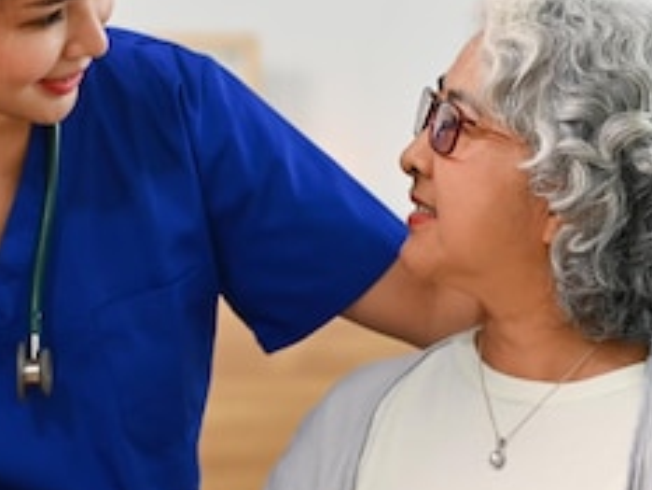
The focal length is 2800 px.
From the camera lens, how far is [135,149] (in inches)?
89.0

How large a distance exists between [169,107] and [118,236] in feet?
0.37

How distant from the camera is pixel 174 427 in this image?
2278mm

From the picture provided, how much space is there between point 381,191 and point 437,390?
114 inches

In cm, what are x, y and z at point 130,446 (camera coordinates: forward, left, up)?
(225, 16, -16)

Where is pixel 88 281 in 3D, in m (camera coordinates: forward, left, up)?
(2.23, 0.19, -0.03)

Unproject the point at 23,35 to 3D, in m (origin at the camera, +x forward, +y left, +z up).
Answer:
(2.04, 0.22, 0.15)

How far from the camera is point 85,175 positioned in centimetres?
225

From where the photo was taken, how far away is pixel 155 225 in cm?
225

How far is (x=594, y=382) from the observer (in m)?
2.03

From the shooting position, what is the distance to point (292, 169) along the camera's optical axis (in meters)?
2.29

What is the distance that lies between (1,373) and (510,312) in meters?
0.43

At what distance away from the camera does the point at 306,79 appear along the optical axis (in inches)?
196

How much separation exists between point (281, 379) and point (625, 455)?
2539mm

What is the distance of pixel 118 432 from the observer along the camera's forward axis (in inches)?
88.2

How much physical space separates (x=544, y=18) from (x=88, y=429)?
20.3 inches

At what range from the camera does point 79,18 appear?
2057 mm

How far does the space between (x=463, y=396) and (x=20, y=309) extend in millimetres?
371
